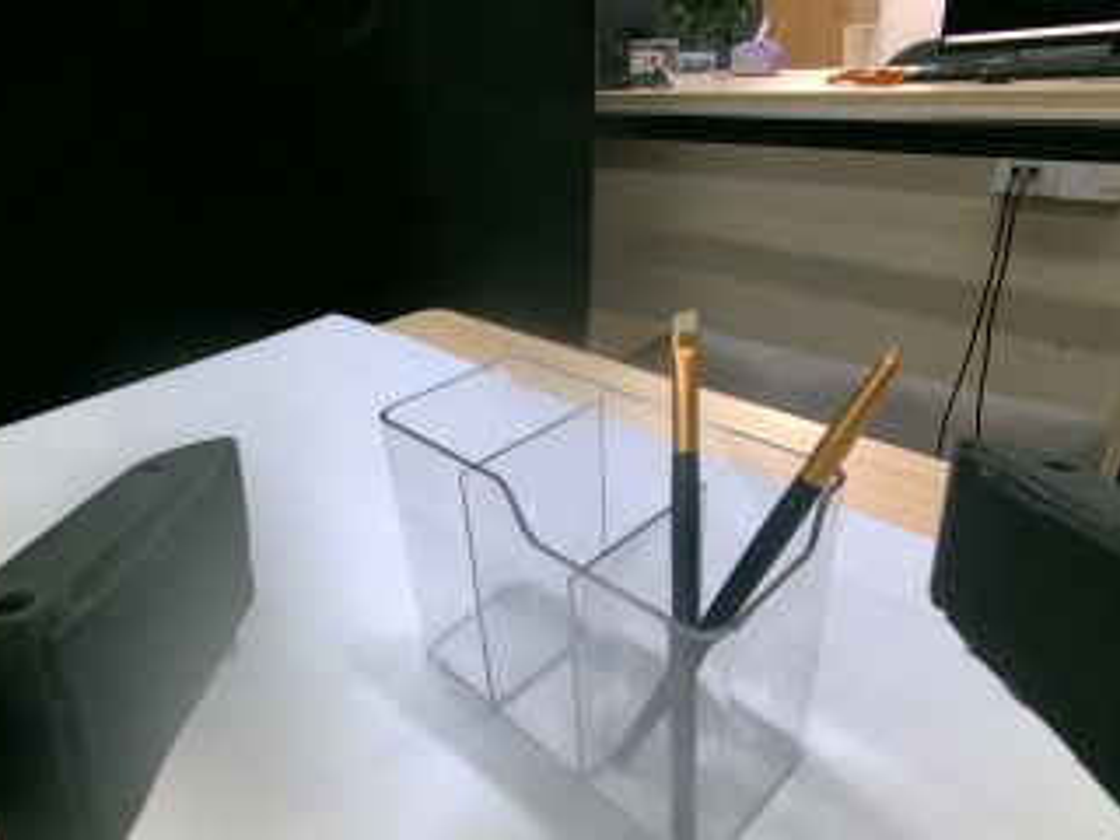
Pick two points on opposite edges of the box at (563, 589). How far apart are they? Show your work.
Physical size: about 13.2 cm
Endpoints: (406, 539), (813, 668)
Size in pixels = sqrt((813 - 406)^2 + (668 - 539)^2) = 427 px
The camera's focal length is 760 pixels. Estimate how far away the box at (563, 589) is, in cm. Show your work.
Distance = focal length * physical size / size in pixels = 760 * 13.2 / 427 = 23.5 cm
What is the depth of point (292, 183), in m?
1.418
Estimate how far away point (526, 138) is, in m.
1.347
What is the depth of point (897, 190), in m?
1.290
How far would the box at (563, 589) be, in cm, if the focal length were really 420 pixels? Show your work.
Distance = focal length * physical size / size in pixels = 420 * 13.2 / 427 = 13.0 cm
